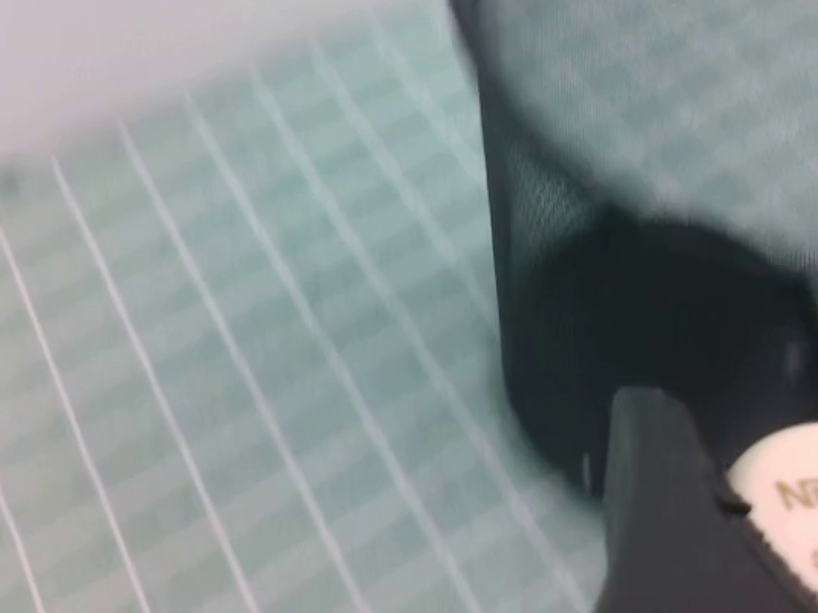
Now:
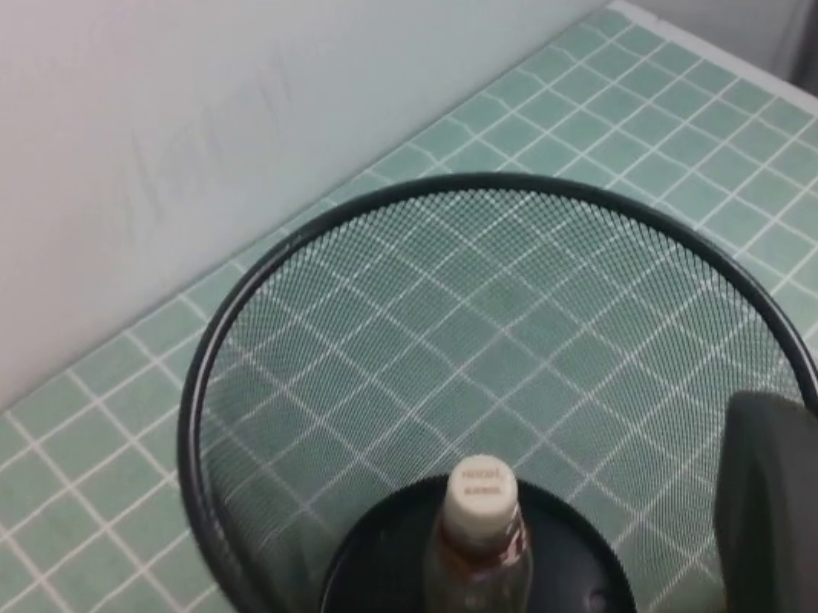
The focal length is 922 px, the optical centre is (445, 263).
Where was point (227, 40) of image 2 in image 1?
out of view
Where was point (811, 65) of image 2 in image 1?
out of view
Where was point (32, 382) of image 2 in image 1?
[283, 66]
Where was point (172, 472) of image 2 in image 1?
[397, 164]
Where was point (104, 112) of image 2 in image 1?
out of view
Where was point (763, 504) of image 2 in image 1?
on the gripper
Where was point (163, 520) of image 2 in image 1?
[383, 201]
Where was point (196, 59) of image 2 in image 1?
out of view
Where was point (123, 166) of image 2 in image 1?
out of view
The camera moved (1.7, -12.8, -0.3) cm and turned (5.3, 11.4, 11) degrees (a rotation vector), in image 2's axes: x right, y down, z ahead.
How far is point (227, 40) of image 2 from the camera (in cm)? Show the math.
In image 1: out of view, so can't triangulate
Depth: about 59.2 cm
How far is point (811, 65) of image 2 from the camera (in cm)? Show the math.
In image 1: out of view, so can't triangulate
Depth: about 141.5 cm
